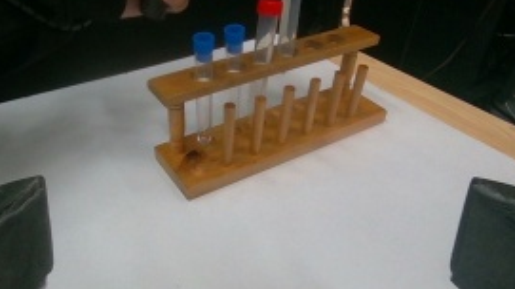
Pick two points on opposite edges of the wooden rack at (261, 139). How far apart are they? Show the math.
Actual size ~ 19.4 cm
Edges: (169, 138), (362, 87)
Size in pixels = sqrt((362 - 169)**2 + (138 - 87)**2) = 200 px
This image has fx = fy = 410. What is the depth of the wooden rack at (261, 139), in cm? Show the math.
Depth = focal length * actual size / size in pixels = 410 * 19.4 / 200 = 39.8 cm
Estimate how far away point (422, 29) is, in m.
1.384
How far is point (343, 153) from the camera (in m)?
0.403
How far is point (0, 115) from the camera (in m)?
0.462
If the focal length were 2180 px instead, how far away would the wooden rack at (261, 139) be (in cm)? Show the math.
Depth = focal length * actual size / size in pixels = 2180 * 19.4 / 200 = 211.5 cm
